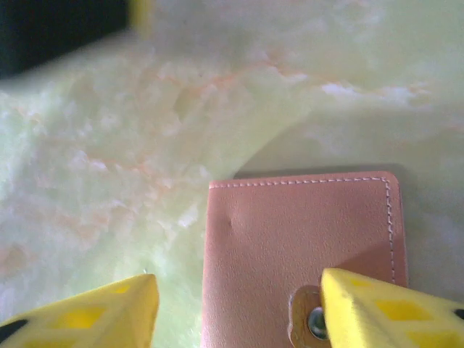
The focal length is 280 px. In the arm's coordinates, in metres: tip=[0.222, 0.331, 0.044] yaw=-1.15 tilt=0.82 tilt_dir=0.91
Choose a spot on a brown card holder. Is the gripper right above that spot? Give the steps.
Brown card holder: pixel (290, 232)
Where the gripper would land: (256, 280)
Error right in the picture: about 0.014 m
Error up in the picture: about 0.017 m
Picture right, in the arm's axes = (cos(yaw), sin(yaw)) = (cos(-1.15), sin(-1.15)) = (0.408, -0.913)
Picture up, in the arm's axes = (-sin(yaw), cos(yaw)) = (0.913, 0.408)
Move = error right * picture right + error up * picture up = 0.014 * (0.408, -0.913) + 0.017 * (0.913, 0.408) = (0.021, -0.006) m
New position = tip + move = (0.222, 0.331) + (0.021, -0.006) = (0.243, 0.325) m
Length of the move = sqrt(0.021^2 + (-0.006)^2) = 0.022 m
Lined up (within 0.02 m)? 0.022 >= 0.02, so no
